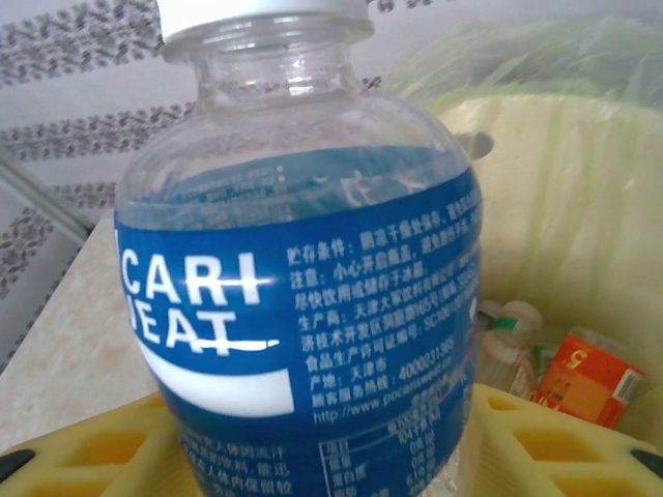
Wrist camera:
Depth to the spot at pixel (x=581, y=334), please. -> about 32.5 centimetres
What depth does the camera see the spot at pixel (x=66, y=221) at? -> about 83.6 centimetres
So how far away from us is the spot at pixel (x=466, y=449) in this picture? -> about 8.6 centimetres
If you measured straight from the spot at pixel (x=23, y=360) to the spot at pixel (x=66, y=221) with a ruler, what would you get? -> about 29.2 centimetres
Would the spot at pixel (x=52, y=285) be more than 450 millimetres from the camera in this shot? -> yes
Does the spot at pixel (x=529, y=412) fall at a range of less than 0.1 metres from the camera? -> yes
